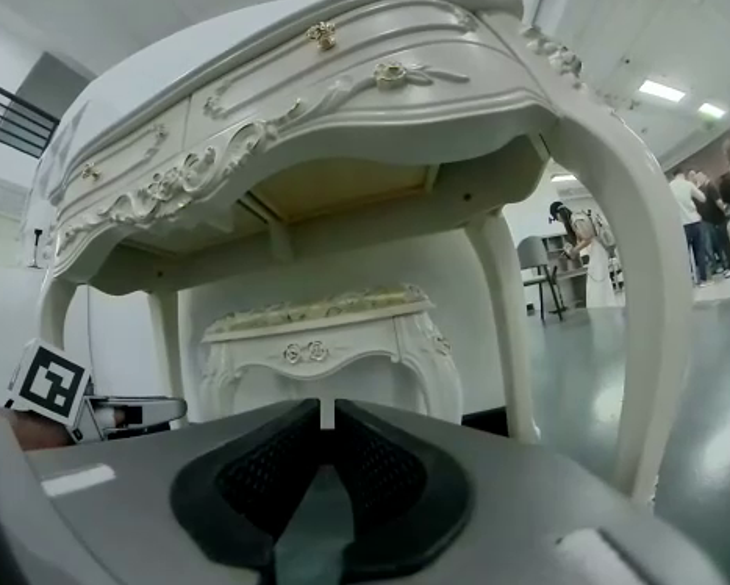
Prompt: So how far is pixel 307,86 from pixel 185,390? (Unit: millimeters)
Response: 864 mm

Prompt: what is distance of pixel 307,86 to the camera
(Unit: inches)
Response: 7.0 in

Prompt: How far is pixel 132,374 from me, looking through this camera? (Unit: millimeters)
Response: 653 mm

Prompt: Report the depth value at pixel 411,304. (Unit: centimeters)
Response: 30.0 cm

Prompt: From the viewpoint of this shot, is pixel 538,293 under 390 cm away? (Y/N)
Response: Y

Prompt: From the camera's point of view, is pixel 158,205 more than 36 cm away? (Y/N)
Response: N

